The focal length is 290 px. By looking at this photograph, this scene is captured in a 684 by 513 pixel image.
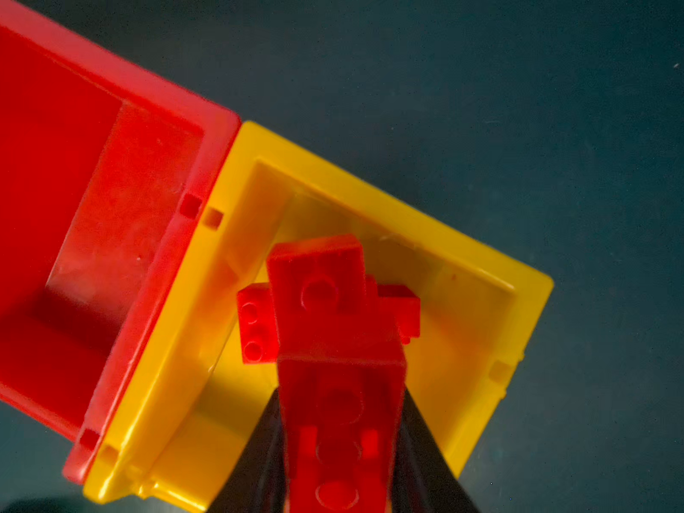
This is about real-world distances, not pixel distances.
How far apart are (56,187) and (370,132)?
184 millimetres

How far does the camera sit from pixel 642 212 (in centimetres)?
17.9

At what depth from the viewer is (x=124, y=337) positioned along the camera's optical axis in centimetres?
9.9

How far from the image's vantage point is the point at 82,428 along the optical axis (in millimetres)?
102

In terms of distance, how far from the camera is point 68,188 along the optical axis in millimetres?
158

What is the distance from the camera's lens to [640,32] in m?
0.171

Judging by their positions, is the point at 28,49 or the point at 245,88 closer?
the point at 28,49

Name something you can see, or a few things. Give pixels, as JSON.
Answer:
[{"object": "red lego", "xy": [341, 390]}]

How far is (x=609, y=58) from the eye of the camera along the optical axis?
0.172 metres

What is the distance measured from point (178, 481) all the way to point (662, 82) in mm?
330

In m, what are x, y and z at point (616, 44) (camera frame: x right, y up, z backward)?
(0.159, 0.116, -0.171)

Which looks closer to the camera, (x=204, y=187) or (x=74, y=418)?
(x=204, y=187)

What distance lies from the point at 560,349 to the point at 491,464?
7.8cm

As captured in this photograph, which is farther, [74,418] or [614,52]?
[614,52]

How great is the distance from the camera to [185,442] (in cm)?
15.4

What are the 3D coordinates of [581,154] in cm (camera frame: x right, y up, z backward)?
(14.0, 5.7, -17.5)

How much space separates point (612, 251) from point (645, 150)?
2.28 inches

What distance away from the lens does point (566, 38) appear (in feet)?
0.558
